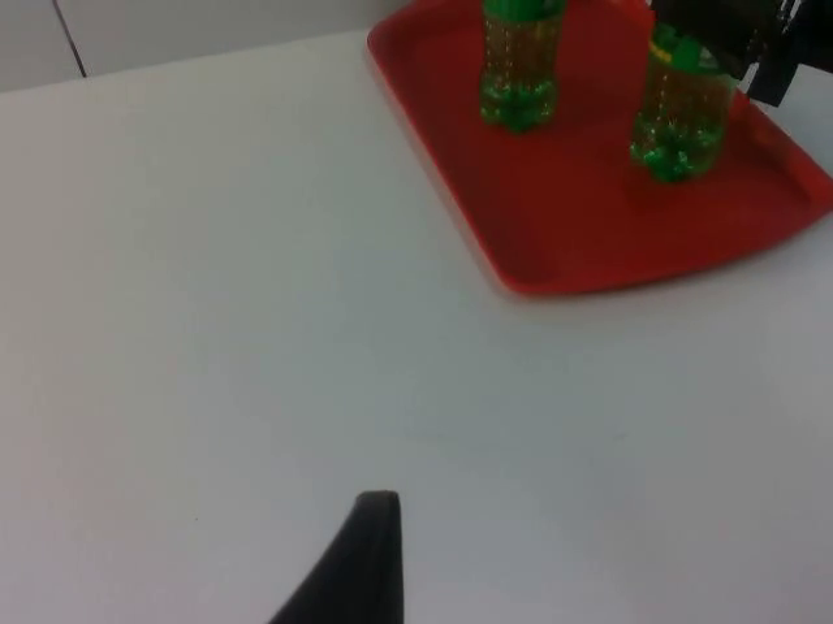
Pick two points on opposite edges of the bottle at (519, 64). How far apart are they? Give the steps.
Physical size: about 5.1 cm
Edges: (485, 63), (554, 66)
Size in pixels = sqrt((554 - 485)^2 + (66 - 63)^2) = 69 px
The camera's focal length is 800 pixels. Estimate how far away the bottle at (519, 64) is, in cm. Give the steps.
Depth = focal length * physical size / size in pixels = 800 * 5.1 / 69 = 59.1 cm
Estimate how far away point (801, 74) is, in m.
0.68
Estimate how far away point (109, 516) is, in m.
0.43
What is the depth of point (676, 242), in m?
0.55
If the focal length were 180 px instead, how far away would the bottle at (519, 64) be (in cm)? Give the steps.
Depth = focal length * physical size / size in pixels = 180 * 5.1 / 69 = 13.3 cm
